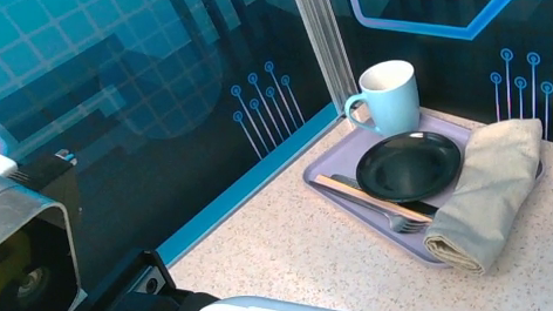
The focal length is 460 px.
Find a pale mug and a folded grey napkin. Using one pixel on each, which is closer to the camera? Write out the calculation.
Pale mug: pixel (388, 99), depth ≈ 67.0 cm
Folded grey napkin: pixel (491, 193), depth ≈ 55.0 cm
Depths: 55.0 < 67.0
Closer: folded grey napkin
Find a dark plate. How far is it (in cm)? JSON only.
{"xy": [408, 164], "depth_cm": 67.2}
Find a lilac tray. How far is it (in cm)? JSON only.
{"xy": [332, 166], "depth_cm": 73.1}
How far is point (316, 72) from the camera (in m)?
0.860
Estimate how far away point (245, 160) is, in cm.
80.8
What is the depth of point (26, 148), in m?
0.569
